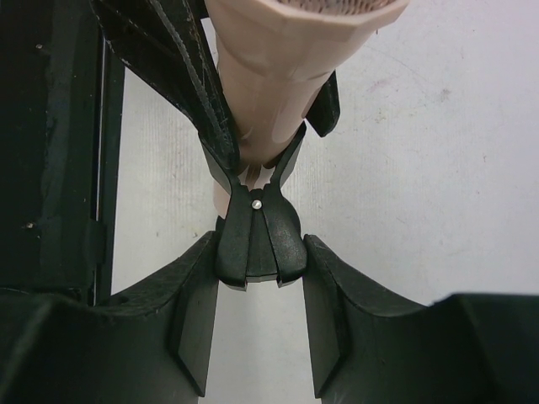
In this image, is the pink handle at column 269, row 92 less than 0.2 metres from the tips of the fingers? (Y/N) Y
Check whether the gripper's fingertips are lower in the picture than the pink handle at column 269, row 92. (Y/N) Y
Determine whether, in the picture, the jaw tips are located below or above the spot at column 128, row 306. above
